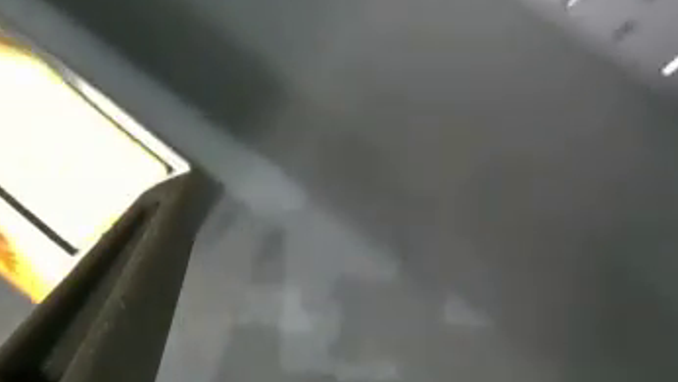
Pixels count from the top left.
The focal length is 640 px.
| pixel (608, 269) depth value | 23.1 cm. |
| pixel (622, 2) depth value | 24.7 cm. |
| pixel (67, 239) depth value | 15.3 cm. |
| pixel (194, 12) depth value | 26.3 cm. |
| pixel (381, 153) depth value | 24.3 cm. |
